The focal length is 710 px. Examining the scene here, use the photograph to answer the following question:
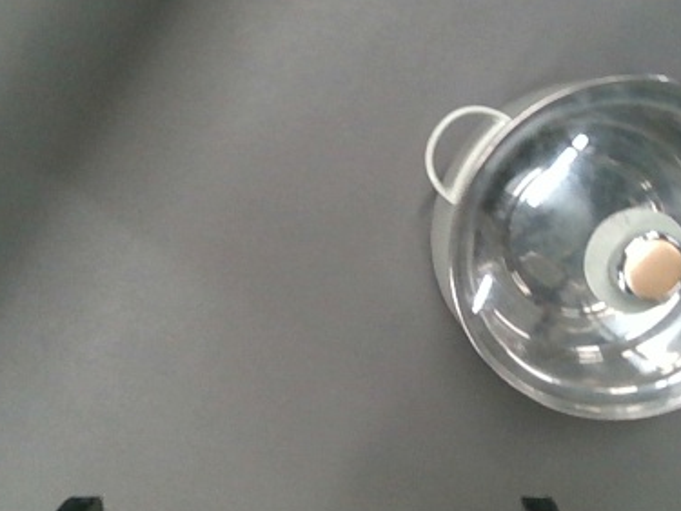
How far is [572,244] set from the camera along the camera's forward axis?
1.943 feet

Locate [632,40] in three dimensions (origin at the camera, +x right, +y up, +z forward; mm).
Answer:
(246, 180, 592)

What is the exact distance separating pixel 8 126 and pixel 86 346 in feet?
0.683

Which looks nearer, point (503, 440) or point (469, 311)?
point (469, 311)

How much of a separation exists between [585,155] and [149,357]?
422 millimetres

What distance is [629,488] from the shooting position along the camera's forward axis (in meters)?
0.653

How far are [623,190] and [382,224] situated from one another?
0.204m

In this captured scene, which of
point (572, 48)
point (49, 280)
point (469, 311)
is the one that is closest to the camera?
point (469, 311)

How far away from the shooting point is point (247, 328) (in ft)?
2.104

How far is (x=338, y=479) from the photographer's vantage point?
66.1 cm

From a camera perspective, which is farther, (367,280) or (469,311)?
(367,280)

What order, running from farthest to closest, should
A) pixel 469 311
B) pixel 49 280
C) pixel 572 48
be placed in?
pixel 49 280 > pixel 572 48 > pixel 469 311

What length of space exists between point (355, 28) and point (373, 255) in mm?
195

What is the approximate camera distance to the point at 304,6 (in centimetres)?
59.8

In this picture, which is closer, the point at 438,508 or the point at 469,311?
the point at 469,311

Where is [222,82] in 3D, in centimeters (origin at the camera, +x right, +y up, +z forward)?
(-10.2, 14.8, 61.0)

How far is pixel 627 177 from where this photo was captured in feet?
1.889

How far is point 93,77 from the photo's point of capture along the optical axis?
0.614 metres

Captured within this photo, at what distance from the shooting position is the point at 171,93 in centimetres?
61.3

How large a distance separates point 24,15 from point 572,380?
54.2 centimetres

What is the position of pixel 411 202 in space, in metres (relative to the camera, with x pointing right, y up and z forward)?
(0.062, 0.046, 0.619)

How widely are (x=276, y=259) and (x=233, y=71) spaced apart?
16.6 cm

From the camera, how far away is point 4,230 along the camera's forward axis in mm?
637
